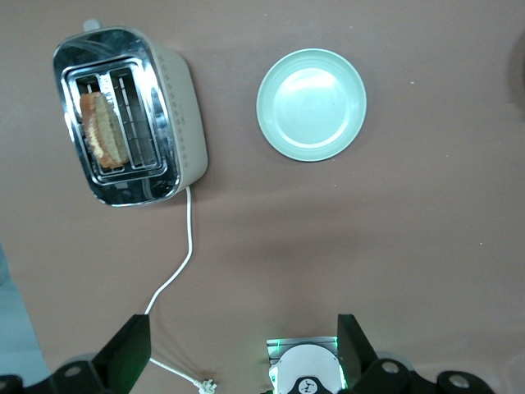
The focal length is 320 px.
When the gripper slides sideways to push the toaster, which side of the gripper trails, right or left, from the camera's view? Return JSON.
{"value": "right"}

Would the toaster be right of centre in a horizontally flipped copy of this image? Return JSON.
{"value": "yes"}

